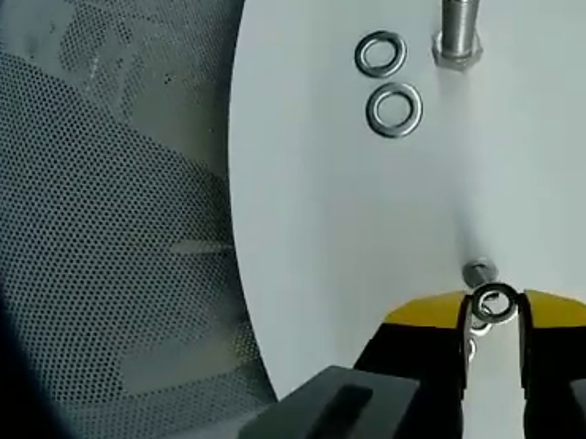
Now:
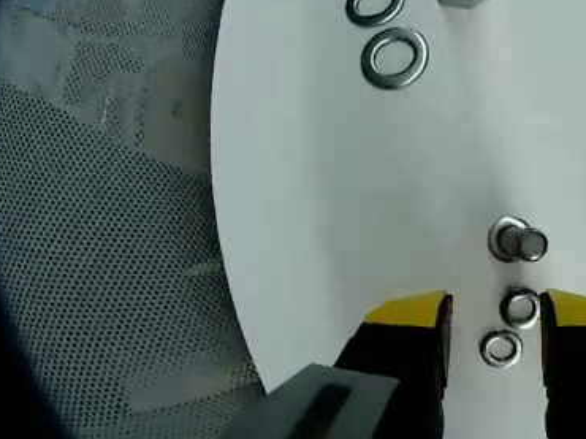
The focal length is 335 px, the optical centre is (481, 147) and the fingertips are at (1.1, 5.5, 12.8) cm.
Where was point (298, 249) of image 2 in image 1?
[304, 259]
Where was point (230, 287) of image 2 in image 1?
[240, 282]
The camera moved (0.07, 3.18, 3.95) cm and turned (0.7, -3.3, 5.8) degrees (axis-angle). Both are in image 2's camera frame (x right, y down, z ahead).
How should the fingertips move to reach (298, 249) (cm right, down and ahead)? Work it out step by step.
Match in image 1: (304, 259)
Lens distortion: large, but it mostly cancels out here
With the camera's turn undone = (304, 259) rotated by (-0.7, 3.3, -5.8) degrees = (339, 276)
Disparity in x = 339 - 298 = 41 px
Pixels from centre = 339 - 481 = -142 px
Depth = (focal length × move right - pixels from centre × move ahead) / disparity = (335 × 0.07 - (-142) × 3.95) / 41 = (23.45 - (-560.9)) / 41 = 584.35 / 41 = 14.3 cm
Right of the camera ≈ -9.1 cm
Down from the camera ≈ 5.0 cm
Offset = (right, down, depth) - fingertips = (-9.1, 5.0, 14.3) - (1.1, 5.5, 12.8) = (-10.2, -0.5, 1.5) cm
Is that point where the fingertips would close? no
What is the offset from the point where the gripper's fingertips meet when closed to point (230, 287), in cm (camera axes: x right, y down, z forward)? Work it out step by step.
Match in image 1: (240, 282)
Lens distortion: too large to triangulate
Estimated depth ≈ 13.6 cm
Right of the camera ≈ -14.1 cm
Down from the camera ≈ 7.8 cm
Offset = (right, down, depth) - fingertips = (-14.1, 7.8, 13.6) - (1.1, 5.5, 12.8) = (-15.2, 2.3, 0.8) cm
Is that point where the fingertips would close? no
